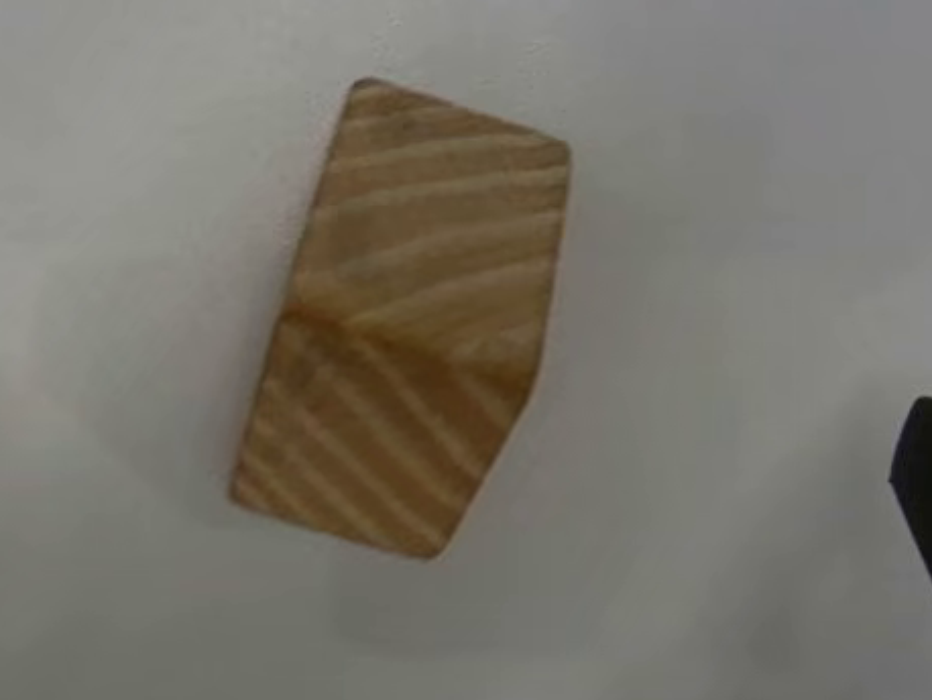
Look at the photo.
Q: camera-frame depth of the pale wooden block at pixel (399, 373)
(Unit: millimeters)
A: The camera is 124 millimeters from the pale wooden block at pixel (399, 373).
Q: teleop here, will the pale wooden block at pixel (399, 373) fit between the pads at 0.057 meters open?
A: yes
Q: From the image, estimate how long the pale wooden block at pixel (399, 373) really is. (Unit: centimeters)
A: 4.7 centimeters.
